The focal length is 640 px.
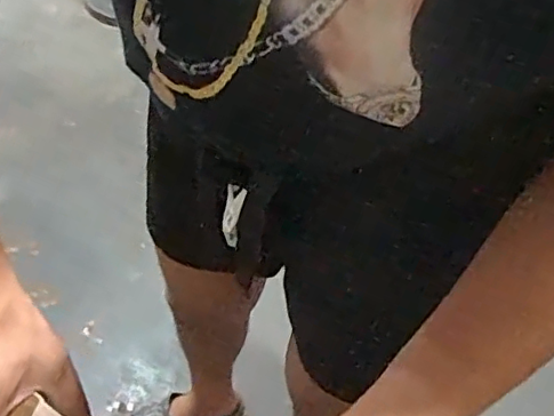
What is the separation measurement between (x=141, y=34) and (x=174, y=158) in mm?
292

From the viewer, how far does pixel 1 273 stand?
0.331 metres

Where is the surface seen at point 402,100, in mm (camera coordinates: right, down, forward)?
(60, -51, 328)

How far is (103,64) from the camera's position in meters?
2.141

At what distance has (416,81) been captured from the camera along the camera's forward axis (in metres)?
0.315

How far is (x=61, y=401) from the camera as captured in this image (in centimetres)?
34.3

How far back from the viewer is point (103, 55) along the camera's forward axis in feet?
7.076

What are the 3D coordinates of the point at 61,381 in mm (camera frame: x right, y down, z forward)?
(-123, 98, 347)

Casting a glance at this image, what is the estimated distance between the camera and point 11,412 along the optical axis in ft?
1.070

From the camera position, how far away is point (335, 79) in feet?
1.080

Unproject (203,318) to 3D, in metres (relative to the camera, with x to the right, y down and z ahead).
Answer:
(-0.127, 0.190, 1.079)

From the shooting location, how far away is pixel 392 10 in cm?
28.4

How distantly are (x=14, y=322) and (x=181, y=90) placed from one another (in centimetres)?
17.2

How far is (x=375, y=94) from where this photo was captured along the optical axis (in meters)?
0.327

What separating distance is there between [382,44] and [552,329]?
0.187 meters
